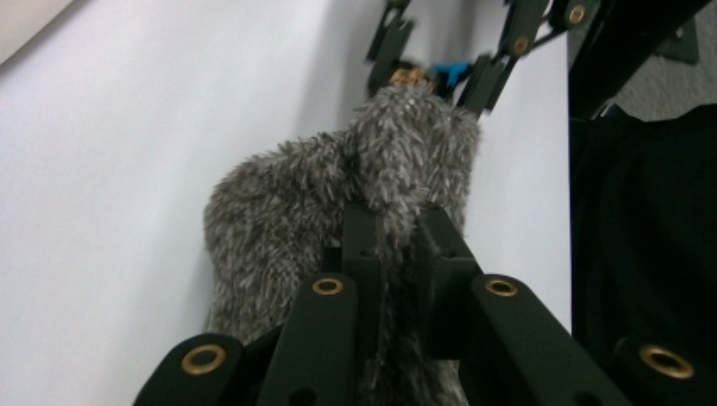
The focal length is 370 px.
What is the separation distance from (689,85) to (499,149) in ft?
4.144

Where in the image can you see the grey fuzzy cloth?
(339, 210)

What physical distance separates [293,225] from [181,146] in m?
0.129

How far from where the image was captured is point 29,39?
205 mm

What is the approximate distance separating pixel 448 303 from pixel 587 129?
0.357 m

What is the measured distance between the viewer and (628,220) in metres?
0.272

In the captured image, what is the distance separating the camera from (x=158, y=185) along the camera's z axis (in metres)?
0.189

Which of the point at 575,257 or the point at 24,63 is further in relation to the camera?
the point at 575,257

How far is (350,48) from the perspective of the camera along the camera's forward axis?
0.225 m

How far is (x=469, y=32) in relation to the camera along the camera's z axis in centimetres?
23.6

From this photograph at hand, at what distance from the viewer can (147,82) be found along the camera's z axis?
0.206 metres

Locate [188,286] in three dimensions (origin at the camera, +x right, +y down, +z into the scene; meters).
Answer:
(-0.082, 0.040, 0.175)

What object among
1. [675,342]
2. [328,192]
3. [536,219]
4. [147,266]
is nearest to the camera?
[328,192]

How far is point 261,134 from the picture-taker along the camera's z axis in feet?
0.666

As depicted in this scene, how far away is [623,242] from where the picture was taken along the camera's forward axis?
266 millimetres

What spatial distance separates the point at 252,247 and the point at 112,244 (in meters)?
0.120

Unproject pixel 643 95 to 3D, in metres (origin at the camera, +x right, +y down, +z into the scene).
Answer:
(0.813, -0.308, 1.039)
